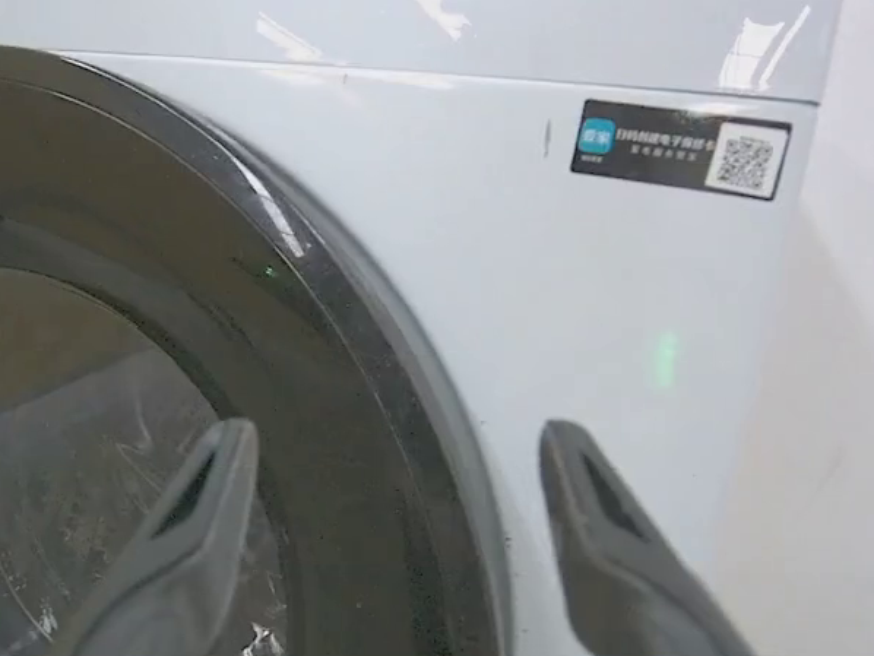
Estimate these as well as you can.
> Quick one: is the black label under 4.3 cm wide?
Yes.
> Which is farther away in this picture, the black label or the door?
The door.
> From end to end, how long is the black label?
6.5 cm.
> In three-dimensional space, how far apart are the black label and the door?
39.4 cm.
